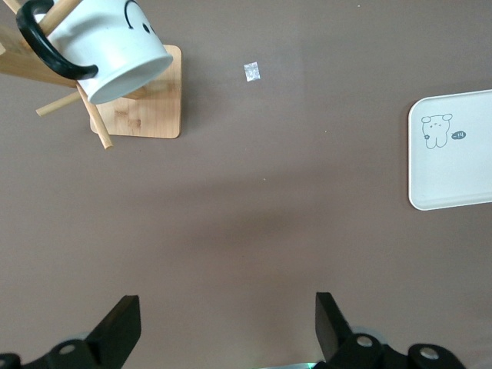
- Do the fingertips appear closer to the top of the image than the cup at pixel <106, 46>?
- no
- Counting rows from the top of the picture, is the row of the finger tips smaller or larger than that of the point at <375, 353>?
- smaller
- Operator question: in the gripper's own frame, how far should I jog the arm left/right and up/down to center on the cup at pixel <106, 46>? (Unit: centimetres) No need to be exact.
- 11 cm left, then 17 cm up
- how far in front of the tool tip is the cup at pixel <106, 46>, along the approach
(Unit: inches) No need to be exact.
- 4 in
